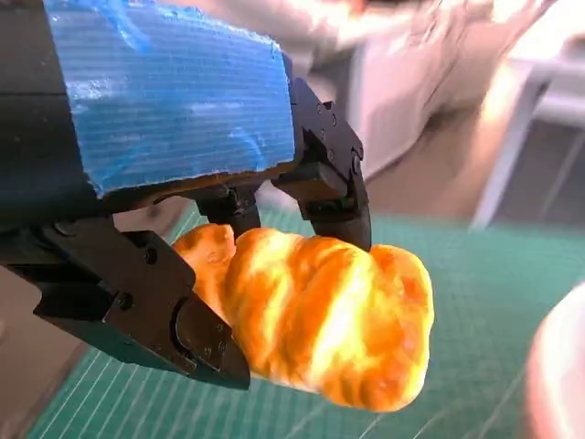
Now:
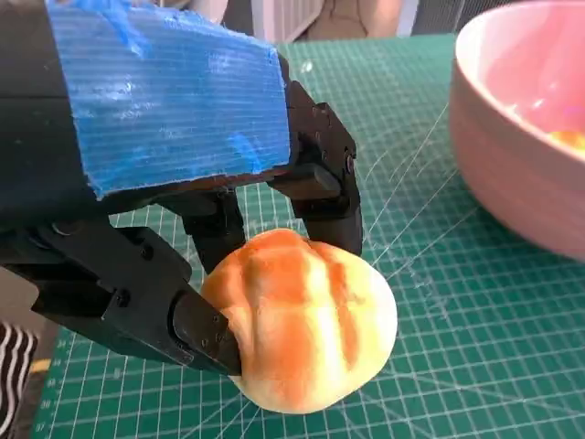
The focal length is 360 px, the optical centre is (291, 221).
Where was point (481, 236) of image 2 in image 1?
out of view
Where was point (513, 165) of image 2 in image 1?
out of view
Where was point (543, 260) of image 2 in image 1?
out of view
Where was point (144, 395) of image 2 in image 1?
out of view
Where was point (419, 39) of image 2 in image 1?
[503, 234]
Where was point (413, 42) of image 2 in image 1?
[496, 237]
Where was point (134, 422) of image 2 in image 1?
out of view
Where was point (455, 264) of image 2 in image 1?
out of view
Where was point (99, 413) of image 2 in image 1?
out of view
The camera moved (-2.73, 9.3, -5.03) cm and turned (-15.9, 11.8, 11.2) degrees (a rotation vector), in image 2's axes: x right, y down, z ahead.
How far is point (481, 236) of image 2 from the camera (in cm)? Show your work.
Same point in image 1: out of view, so can't triangulate
Estimated depth ≈ 23.6 cm
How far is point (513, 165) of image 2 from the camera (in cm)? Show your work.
Same point in image 1: out of view, so can't triangulate
Estimated depth ≈ 16.5 cm
